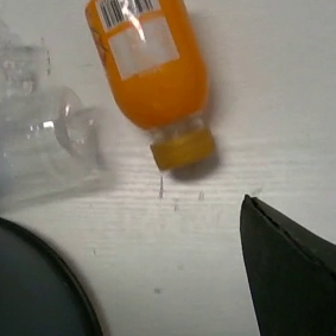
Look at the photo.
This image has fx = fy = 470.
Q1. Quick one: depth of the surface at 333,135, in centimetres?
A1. 30.8

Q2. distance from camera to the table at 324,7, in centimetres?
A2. 32.3

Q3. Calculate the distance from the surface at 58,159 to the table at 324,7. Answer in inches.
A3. 8.5

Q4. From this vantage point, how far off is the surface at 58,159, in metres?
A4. 0.341

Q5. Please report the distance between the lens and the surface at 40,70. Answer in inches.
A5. 14.1

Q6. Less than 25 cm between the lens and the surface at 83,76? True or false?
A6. false

